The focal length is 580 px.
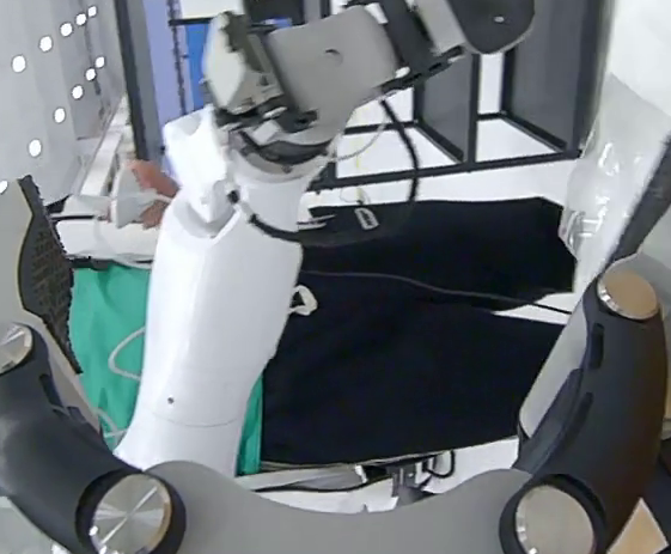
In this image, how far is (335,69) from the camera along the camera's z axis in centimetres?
25.5

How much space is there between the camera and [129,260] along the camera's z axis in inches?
30.14

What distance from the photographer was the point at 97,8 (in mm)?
6226

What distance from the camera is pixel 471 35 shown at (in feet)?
0.75

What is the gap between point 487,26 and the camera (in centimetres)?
22.5

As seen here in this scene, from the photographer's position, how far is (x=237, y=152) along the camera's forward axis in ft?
1.06

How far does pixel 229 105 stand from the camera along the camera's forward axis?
0.941 feet
